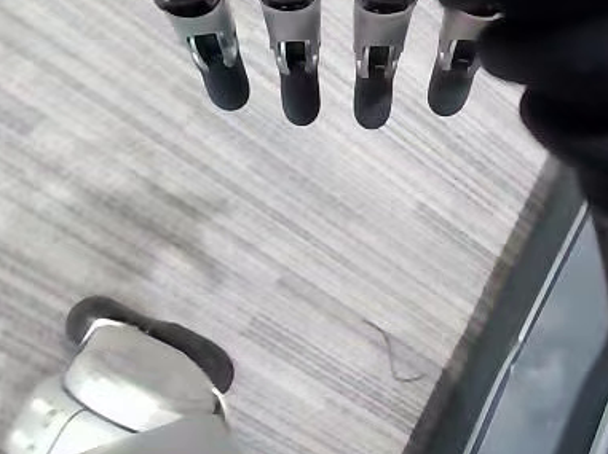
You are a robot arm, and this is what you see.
Are the camera and the surface at column 257, row 451 separated by more than 70 cm? (yes/no)
No.
I'd like to know which is nearer the camera: the surface at column 292, row 96 or the surface at column 525, row 74.
The surface at column 525, row 74.
Find the distance between the surface at column 446, row 126 and the camera. Measure in cm.
Roughly 65.0 cm.
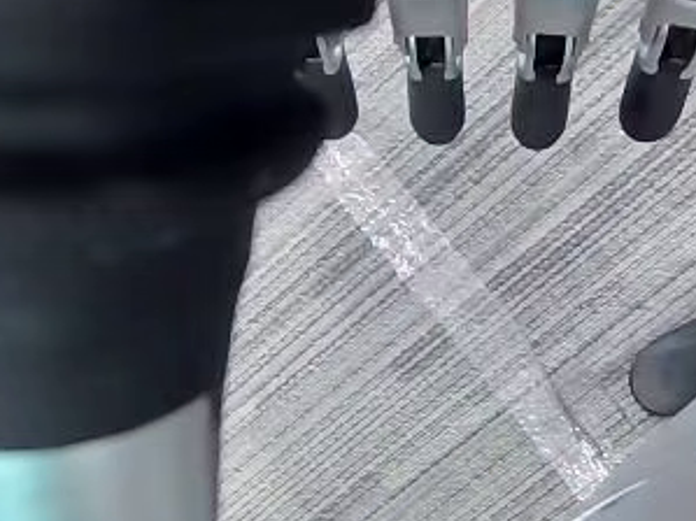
Are the camera and the surface at column 541, row 245 separated by more than 100 cm? (yes/no)
No.
I'd like to know which is nearer the camera: the surface at column 631, row 94 or the surface at column 310, row 364.
The surface at column 631, row 94.
Find the distance between the surface at column 580, row 5 and the camera. Measure in cm.
Roughly 14.0 cm.
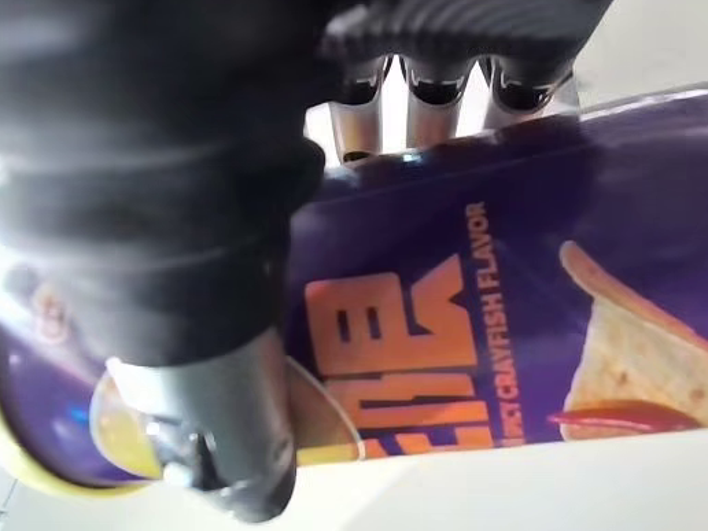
Are the camera and the surface at column 412, row 242 separated by more than 6 cm? (yes/no)
Yes.
Find the distance between the surface at column 78, row 144 and the camera. Measure in cm.
Roughly 4.4 cm.
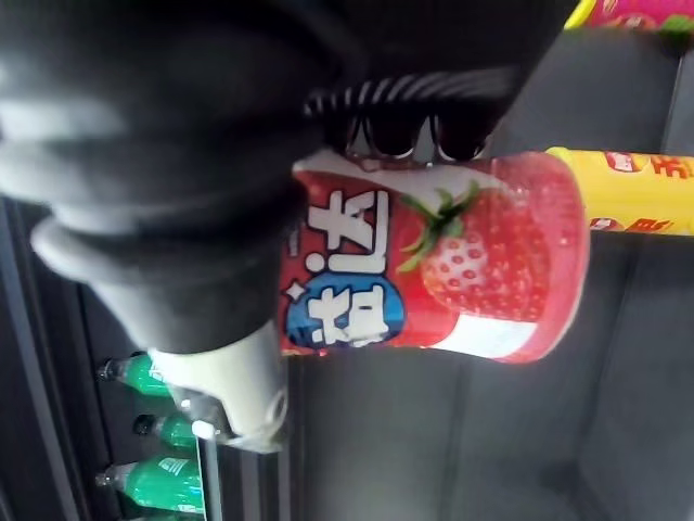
Are the camera and the surface at column 101, row 176 separated by more than 2 cm? (yes/no)
Yes.
Find the distance between the surface at column 493, row 328 and the camera. Measure in cm.
Roughly 10.4 cm.
